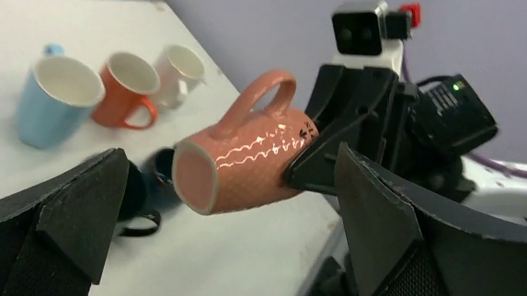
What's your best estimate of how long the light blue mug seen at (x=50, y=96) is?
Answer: ~12.2cm.
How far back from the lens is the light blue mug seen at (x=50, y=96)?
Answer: ~39.4cm.
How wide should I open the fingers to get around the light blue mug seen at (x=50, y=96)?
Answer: ~7.6cm.
